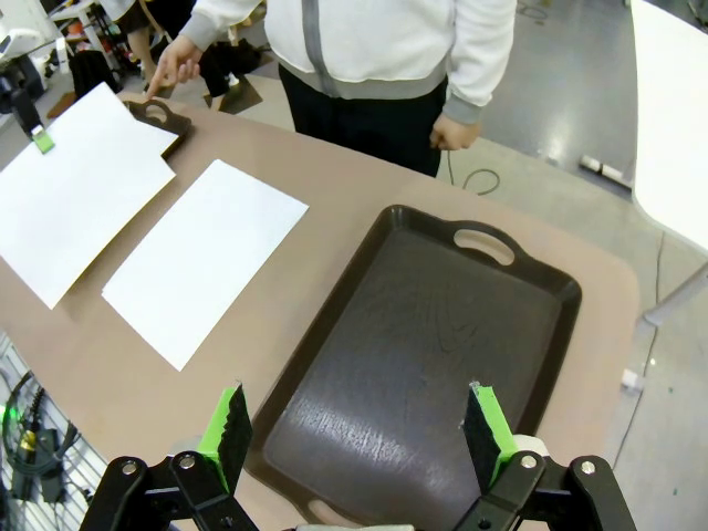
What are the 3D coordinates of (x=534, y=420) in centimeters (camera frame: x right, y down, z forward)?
(19.9, 16.3, 39.4)

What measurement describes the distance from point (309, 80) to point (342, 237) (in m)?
0.337

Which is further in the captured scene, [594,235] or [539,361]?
[594,235]

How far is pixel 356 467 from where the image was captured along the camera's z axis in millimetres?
412

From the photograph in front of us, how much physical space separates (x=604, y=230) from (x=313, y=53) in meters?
1.549

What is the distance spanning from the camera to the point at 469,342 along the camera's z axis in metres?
0.464

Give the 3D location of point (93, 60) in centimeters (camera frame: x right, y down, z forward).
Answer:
(-178.9, -146.4, 202.4)

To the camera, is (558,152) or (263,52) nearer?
(558,152)

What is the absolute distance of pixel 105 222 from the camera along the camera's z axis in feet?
1.727

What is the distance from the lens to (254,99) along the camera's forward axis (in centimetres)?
211.9

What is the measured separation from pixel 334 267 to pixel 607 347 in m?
0.384

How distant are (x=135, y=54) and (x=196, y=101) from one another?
1.637 ft

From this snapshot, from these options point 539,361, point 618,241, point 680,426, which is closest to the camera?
point 539,361

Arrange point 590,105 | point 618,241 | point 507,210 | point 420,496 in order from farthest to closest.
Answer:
point 590,105, point 618,241, point 507,210, point 420,496

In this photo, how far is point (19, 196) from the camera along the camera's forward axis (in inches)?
17.44

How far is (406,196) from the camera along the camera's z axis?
575mm

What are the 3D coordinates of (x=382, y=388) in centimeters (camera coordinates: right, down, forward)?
(3.1, 13.2, 45.0)

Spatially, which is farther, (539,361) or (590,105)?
(590,105)

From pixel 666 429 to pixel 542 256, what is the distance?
1.310 metres

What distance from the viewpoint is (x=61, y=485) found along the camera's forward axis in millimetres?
530

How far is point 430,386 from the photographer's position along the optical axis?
1.462 ft

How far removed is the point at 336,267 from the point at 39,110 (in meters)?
3.477

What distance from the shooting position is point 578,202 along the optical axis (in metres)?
1.635
